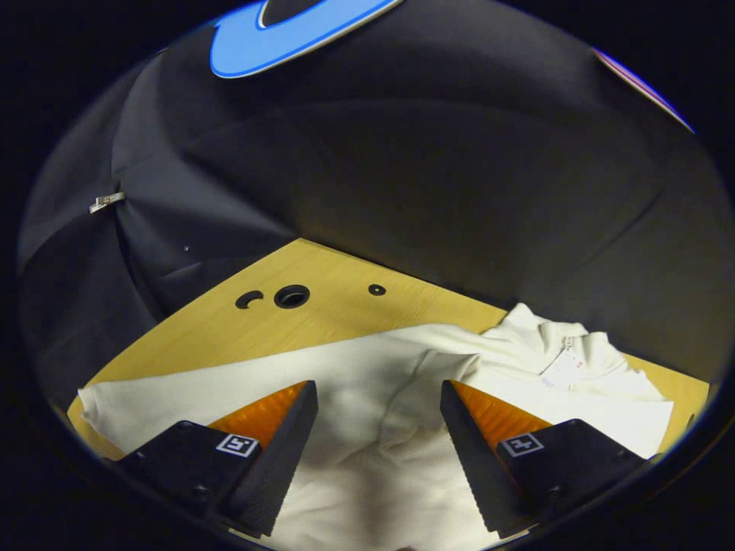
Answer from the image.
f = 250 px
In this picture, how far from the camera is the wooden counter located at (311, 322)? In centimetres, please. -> 30.0
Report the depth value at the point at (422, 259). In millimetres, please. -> 316
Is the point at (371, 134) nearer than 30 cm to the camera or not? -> Yes.
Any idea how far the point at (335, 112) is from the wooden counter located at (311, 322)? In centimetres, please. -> 27.3
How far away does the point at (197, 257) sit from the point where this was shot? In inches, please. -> 20.8
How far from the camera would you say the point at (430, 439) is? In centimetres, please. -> 15.3
